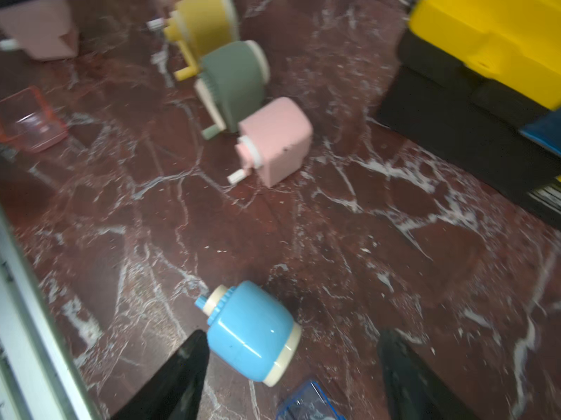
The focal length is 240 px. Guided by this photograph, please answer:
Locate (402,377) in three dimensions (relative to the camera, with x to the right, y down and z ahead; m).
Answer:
(0.040, 0.051, 0.076)

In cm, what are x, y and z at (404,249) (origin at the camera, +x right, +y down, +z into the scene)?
(15.6, 4.6, 28.9)

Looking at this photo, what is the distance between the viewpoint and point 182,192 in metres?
0.304

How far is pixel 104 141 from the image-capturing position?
1.051 feet

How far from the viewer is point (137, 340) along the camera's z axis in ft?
0.841

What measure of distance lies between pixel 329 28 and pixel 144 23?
0.974 feet

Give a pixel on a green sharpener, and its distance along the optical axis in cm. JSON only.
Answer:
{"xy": [232, 83], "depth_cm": 26.1}

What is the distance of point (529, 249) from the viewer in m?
0.292

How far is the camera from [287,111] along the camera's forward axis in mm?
249

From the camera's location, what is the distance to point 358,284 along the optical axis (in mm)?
276

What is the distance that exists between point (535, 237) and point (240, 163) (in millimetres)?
402

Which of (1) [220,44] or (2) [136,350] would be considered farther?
(1) [220,44]

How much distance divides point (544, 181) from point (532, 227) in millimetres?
78

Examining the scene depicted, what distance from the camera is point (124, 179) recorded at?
30.6 cm

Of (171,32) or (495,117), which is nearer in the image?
(495,117)

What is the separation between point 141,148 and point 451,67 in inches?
14.29

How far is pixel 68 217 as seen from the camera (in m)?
0.291

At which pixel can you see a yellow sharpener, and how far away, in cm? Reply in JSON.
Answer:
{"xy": [202, 28], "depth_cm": 28.8}

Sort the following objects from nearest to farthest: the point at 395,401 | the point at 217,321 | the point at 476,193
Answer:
1. the point at 395,401
2. the point at 217,321
3. the point at 476,193
